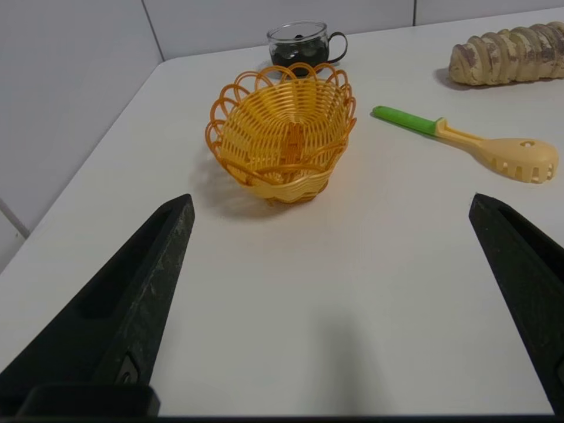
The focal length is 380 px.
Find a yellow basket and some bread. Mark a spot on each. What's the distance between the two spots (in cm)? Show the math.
Yellow basket: at (275, 137), depth ≈ 34.9 cm
Bread: at (552, 50), depth ≈ 37.1 cm
Offset in the image plane ≈ 28.7 cm
Depth offset = 37.1 − 34.9 = 2.2 cm
Total distance = √(offset in the image plane² + depth offset²) = √(28.7² + 2.2²) = 28.8 cm
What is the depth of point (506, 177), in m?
0.285
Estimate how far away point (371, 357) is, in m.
0.195
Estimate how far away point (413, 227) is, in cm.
25.9
